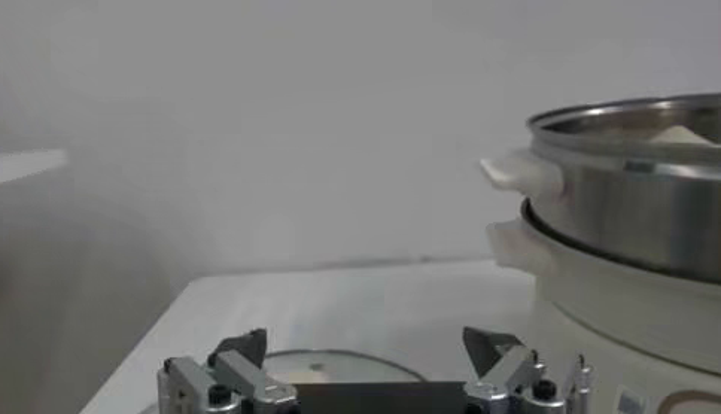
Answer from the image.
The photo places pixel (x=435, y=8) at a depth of 61.9 cm.
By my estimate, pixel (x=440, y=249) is 71.0 cm from the camera.
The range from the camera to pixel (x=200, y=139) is 66.8 cm.
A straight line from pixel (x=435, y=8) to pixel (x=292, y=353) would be 44.7 cm long.
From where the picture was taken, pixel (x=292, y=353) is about 48.9 cm away.
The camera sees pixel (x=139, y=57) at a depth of 63.8 cm.
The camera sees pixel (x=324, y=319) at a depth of 56.4 cm.
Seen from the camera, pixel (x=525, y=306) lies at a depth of 56.4 cm.
